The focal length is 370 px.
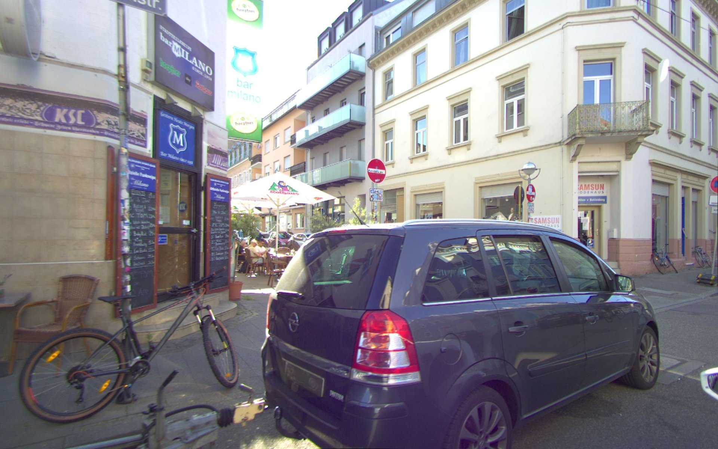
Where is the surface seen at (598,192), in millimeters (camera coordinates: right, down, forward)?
(9015, -1285, 13997)

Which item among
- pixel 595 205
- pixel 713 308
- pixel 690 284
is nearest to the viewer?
pixel 713 308

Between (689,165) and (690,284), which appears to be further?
(689,165)

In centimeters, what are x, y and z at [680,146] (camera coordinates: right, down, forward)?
(1373, -336, 1588)

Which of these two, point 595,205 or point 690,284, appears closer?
point 690,284

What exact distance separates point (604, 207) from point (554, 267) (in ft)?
43.9

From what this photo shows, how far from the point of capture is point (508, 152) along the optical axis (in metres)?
15.3

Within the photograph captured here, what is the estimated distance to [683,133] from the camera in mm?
16160

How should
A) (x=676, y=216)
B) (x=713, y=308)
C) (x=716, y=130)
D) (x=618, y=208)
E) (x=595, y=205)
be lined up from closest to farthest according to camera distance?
(x=713, y=308), (x=618, y=208), (x=595, y=205), (x=676, y=216), (x=716, y=130)

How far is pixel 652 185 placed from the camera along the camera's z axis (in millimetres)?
14738

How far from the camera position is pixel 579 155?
1333 centimetres

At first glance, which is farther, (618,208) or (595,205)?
(595,205)

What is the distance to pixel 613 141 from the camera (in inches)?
517

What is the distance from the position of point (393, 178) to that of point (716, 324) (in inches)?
653

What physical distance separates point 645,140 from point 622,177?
2.28 metres

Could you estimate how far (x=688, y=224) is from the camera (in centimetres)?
1742

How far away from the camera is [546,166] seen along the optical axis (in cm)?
1400

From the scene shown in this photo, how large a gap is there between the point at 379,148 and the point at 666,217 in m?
14.5

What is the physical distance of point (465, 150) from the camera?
56.7 ft

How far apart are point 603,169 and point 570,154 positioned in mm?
1339

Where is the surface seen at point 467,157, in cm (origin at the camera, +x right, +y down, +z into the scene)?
(489, -310, 1707)

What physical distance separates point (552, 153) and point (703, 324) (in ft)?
28.3

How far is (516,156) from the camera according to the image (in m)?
15.0
